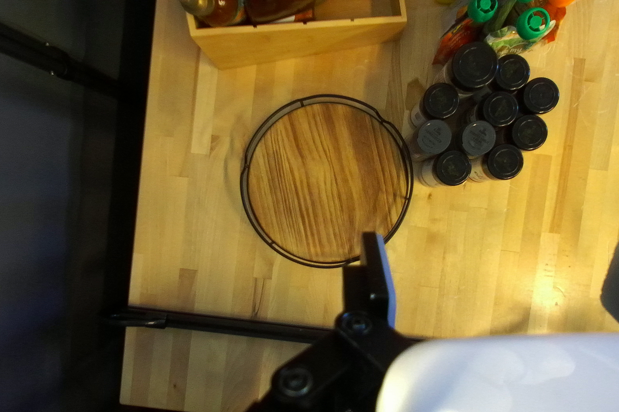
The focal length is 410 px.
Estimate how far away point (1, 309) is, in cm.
56.5
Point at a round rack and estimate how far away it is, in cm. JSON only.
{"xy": [321, 183], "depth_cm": 58.6}
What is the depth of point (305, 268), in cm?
61.8
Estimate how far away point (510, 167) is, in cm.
49.8
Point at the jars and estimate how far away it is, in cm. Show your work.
Position in the image: (498, 108)
Edges: (476, 105), (517, 112)
Apparent span = sqrt((517 - 476)^2 + (112 - 105)^2) = 42 px
Physical span ≈ 5.0 cm
Depth = focal length * physical span / apparent span = 410 * 5.0 / 42 = 48.8 cm
